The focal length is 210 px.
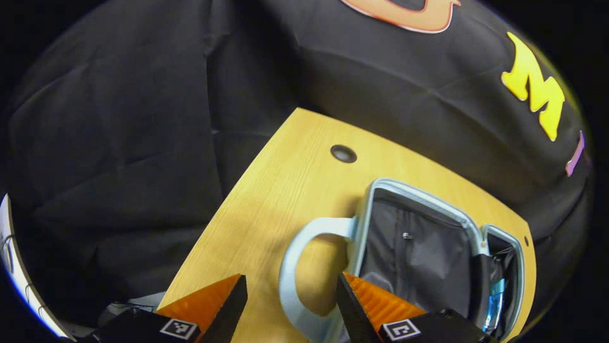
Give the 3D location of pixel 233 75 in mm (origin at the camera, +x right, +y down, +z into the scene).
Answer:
(-158, -257, 404)

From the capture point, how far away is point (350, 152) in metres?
0.379

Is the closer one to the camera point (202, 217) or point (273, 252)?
point (273, 252)

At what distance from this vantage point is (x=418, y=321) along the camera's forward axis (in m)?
0.057

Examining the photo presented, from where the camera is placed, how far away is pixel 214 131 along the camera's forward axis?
50.1 centimetres

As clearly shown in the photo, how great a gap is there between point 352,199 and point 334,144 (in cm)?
14.0

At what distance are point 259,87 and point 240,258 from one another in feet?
1.349

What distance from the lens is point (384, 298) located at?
0.092 meters

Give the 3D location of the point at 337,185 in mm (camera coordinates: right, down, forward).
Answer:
(50, 24, 304)

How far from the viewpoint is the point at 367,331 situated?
0.064 meters

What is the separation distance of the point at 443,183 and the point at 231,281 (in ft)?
1.565

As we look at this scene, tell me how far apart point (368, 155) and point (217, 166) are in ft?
1.362

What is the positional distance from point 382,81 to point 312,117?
18.2cm

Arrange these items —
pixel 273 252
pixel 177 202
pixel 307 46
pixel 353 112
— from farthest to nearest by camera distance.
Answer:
1. pixel 177 202
2. pixel 353 112
3. pixel 307 46
4. pixel 273 252

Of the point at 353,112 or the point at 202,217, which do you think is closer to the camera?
the point at 353,112

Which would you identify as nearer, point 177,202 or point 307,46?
point 307,46

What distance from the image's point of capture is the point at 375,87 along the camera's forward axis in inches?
15.17

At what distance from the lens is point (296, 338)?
0.141m

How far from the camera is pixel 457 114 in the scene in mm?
359

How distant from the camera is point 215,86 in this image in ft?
1.351

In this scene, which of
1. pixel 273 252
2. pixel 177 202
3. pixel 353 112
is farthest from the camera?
pixel 177 202

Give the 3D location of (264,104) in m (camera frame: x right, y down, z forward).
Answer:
(-0.094, -0.188, 0.466)

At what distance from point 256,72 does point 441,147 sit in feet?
1.596
